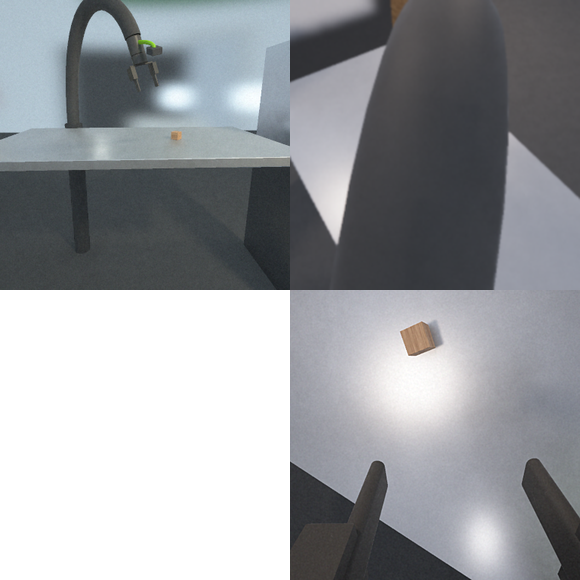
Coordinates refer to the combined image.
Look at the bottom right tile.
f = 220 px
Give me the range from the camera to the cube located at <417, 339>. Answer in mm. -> approx. 270 mm
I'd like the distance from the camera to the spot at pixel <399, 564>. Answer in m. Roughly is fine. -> approx. 1.50 m
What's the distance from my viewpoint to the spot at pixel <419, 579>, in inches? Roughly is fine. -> approx. 59 in
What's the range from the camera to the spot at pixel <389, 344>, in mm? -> approx. 310 mm
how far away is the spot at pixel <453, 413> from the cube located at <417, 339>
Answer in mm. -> approx. 109 mm
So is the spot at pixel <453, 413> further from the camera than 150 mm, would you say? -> yes
